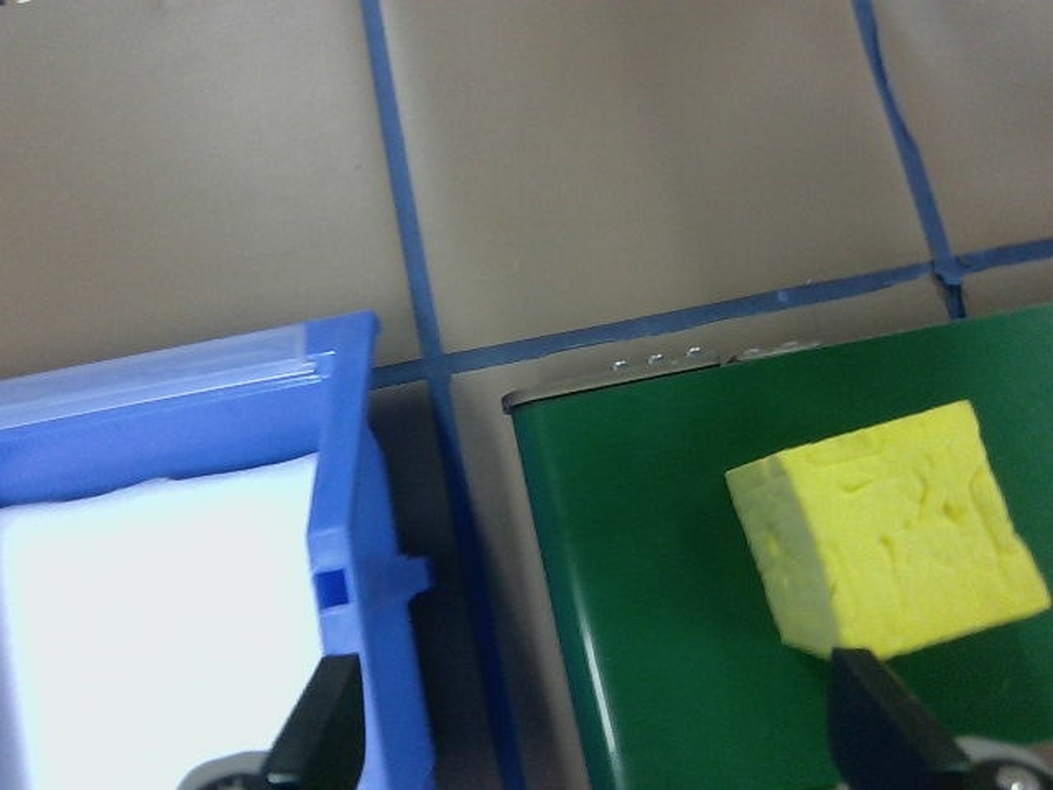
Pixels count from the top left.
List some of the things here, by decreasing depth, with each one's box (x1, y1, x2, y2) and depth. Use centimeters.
blue plastic bin: [0, 313, 433, 790]; 28.1 cm
green board: [512, 308, 1053, 790]; 25.4 cm
yellow sponge block: [726, 402, 1050, 657]; 21.6 cm

